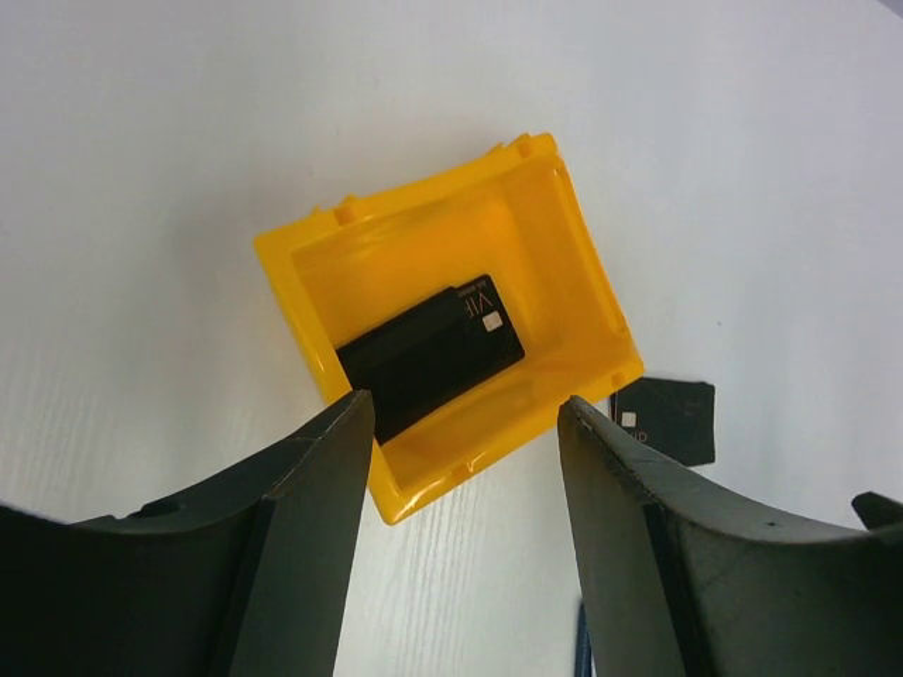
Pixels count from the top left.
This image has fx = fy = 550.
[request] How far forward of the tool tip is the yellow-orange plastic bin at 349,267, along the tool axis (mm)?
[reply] 135
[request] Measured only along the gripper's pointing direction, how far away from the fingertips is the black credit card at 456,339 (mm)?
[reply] 116
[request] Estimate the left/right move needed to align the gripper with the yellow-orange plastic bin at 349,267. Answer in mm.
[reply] left by 58
